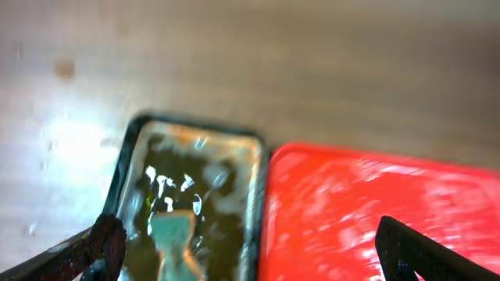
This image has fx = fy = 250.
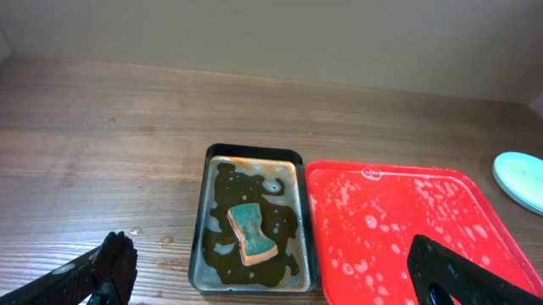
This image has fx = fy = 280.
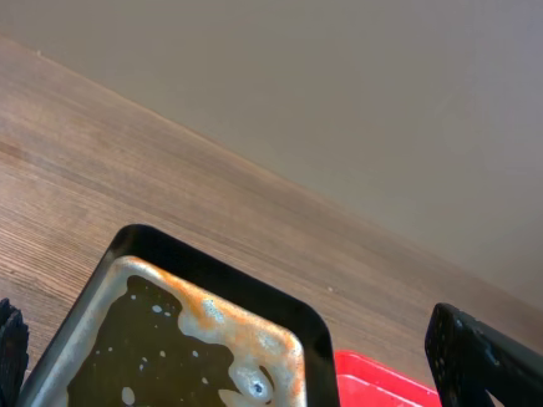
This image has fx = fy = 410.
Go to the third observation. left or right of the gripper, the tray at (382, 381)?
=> right
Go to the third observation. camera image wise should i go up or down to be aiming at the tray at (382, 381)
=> down
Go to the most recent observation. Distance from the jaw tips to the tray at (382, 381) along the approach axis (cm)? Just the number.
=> 17.4
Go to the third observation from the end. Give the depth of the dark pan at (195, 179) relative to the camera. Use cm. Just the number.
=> 34.8
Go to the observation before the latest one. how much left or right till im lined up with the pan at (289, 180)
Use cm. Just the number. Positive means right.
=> +3.2
